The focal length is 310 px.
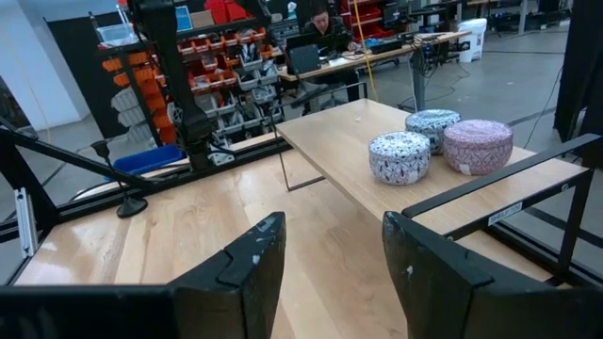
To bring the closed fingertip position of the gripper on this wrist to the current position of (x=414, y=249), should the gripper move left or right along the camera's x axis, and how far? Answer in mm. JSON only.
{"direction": "right", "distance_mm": 19}

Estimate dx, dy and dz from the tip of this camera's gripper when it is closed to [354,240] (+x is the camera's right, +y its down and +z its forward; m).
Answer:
(0.070, 0.088, 0.361)

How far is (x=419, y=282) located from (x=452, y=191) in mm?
173

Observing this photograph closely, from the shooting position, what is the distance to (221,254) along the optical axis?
0.234ft

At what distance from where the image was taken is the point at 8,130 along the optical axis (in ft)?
1.995

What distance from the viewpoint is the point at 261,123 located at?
2454 millimetres

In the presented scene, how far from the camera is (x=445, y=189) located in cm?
29.0

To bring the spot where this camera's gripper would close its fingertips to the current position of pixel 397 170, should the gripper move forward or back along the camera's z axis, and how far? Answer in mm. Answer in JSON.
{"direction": "forward", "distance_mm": 190}

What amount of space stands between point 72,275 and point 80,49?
4.011 metres

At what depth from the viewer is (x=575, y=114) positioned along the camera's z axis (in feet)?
6.480

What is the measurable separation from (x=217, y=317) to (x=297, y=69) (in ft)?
7.923

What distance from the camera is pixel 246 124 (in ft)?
7.872

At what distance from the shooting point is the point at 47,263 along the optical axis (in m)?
0.575

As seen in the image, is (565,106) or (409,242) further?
(565,106)

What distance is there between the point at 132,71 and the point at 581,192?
2.791 metres

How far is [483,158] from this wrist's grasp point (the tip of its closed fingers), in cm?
24.2

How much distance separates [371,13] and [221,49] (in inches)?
126.90

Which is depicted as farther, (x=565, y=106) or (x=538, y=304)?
(x=565, y=106)

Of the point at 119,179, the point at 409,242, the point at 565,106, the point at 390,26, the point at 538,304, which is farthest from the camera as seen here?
the point at 390,26

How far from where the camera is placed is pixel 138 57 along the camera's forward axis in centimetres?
236.6

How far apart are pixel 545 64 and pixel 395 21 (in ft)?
6.430

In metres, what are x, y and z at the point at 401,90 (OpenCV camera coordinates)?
(1.284, -1.041, 3.917)

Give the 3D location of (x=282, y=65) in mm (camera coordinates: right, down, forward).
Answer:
(-175, -919, 2631)

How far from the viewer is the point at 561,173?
0.280 m

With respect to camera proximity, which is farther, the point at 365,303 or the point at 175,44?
the point at 175,44

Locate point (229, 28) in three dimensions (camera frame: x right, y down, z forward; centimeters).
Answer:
(-51.8, -101.5, 215.0)

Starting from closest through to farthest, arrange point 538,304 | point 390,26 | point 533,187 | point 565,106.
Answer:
point 538,304, point 533,187, point 565,106, point 390,26
